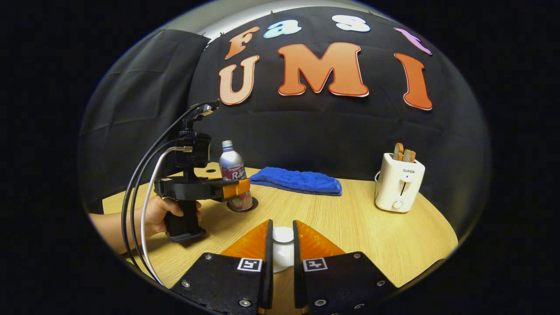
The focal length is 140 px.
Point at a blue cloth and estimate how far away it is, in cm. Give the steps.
Location: (292, 180)
Endpoints: (252, 175), (341, 186)
Span in pixels = √((341 - 252)² + (186 - 175)²) = 90 px
True span ≈ 35.1 cm
Depth = focal length × true span / span in pixels = 140 × 35.1 / 90 = 54.6 cm
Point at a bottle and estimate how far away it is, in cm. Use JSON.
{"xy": [232, 166], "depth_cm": 28.0}
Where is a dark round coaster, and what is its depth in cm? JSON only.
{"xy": [255, 201], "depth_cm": 40.7}
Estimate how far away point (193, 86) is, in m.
0.84
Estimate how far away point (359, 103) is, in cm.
43.2
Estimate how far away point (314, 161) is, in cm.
60.4
